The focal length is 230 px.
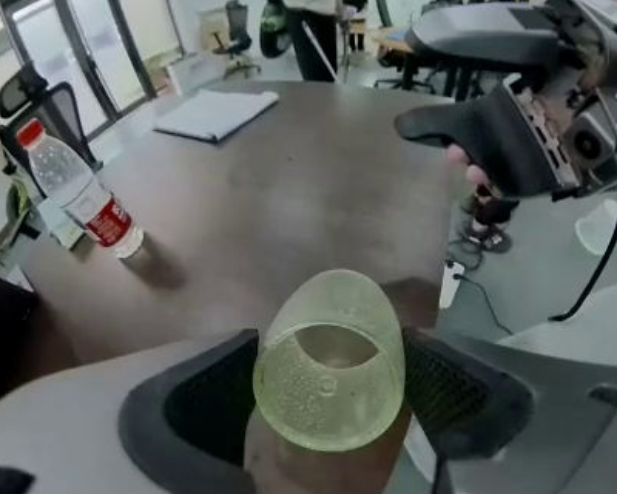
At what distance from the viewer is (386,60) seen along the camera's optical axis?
5.665ft

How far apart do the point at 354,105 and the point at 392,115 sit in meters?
0.098

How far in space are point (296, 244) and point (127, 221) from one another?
0.823 ft

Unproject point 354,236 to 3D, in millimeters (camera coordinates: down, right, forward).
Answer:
(-12, 56, 285)

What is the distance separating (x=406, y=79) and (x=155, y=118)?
3.178m

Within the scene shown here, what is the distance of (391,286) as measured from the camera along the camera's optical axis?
0.244 meters

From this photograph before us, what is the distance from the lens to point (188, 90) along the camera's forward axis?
3.038m

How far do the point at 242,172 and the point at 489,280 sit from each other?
122.2 centimetres

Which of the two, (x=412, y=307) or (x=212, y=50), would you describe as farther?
(x=212, y=50)

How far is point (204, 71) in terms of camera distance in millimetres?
2992

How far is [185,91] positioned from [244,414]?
14.149ft

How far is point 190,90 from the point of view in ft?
10.003

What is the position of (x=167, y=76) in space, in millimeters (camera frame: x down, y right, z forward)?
(-2837, -2516, 3108)

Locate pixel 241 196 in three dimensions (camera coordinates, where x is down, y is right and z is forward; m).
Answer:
(-0.076, -0.105, 0.353)

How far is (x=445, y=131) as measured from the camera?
0.415ft

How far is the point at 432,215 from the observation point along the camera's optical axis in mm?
284

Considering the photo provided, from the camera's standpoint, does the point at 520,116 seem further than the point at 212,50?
No

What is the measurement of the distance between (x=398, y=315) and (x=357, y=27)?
166.37 inches

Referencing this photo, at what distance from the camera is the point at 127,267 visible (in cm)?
31.1

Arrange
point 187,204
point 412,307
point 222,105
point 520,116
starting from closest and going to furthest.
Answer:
point 520,116, point 412,307, point 187,204, point 222,105

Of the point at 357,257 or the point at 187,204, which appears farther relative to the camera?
the point at 187,204

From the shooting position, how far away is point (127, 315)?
0.270 meters

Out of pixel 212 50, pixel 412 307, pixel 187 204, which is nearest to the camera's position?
pixel 412 307
